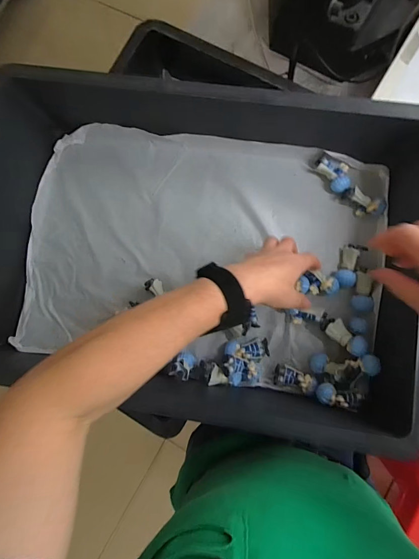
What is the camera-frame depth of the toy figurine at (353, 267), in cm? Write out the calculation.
Edge pixels: (358, 246), (358, 293)
Actual size across the view ≈ 6.9 cm
Apparent size = 293 - 246 = 47 px
Focal length ≈ 310 px
Distance = focal length · actual size / apparent size = 310 · 6.9 / 47 = 45.5 cm
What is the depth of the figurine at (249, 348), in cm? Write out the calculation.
Edge pixels: (223, 351), (268, 348)
Actual size across the view ≈ 6.4 cm
Apparent size = √((268 - 223)² + (351 - 348)²) = 45 px
Distance = focal length · actual size / apparent size = 310 · 6.4 / 45 = 44.1 cm
